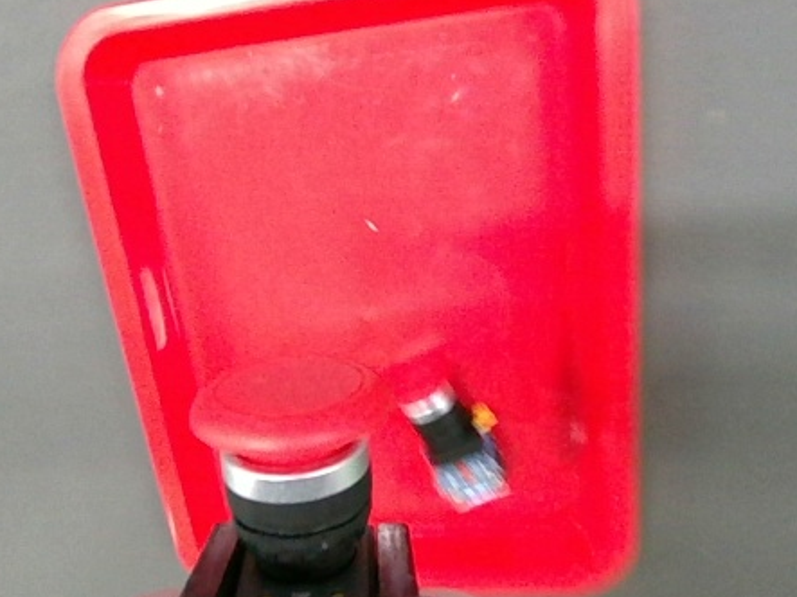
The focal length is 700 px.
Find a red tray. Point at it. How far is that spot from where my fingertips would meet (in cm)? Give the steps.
Where the fingertips would meet: pixel (312, 593), depth ~ 16.4 cm
Red tray: pixel (369, 160), depth ~ 35.0 cm
Forward = object depth - fingertip depth = 35.0 - 16.4 = 18.6 cm
Right of the fingertips ~ 1.7 cm
Down from the fingertips ~ -14.7 cm
Distance = sqrt(forward**2 + right**2 + down**2) = sqrt(18.6**2 + 1.7**2 + (-14.7)**2) = 23.8 cm
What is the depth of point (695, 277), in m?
0.344
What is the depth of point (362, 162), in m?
0.351
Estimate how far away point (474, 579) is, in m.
0.403
